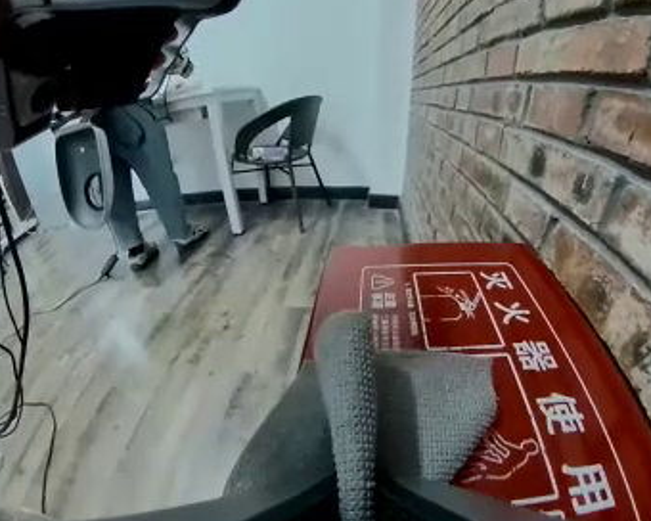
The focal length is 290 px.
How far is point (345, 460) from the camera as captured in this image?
0.078 m

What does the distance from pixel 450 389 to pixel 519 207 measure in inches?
11.32

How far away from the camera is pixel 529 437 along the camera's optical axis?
93 mm

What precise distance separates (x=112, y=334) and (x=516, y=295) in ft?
4.358

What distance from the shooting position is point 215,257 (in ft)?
4.833

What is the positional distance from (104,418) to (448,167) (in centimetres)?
117.2

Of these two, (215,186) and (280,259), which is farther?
(215,186)

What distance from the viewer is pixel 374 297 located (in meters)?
0.199

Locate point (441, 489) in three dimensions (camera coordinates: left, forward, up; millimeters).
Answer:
(-35, 66, -69)

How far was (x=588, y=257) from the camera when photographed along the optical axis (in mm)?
178

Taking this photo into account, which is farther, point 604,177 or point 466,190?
point 466,190

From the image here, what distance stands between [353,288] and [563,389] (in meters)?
0.152

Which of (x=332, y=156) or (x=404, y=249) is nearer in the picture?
(x=404, y=249)

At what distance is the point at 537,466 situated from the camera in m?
0.081

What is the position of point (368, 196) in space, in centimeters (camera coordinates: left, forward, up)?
(-27.9, 194.2, 43.0)

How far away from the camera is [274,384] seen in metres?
0.761

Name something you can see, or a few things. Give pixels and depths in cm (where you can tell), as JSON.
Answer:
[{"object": "chair", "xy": [280, 142]}, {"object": "red fire extinguisher box", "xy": [571, 430], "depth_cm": 9.0}, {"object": "grey cloth", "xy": [424, 399], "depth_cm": 10.9}]

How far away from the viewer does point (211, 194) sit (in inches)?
87.36
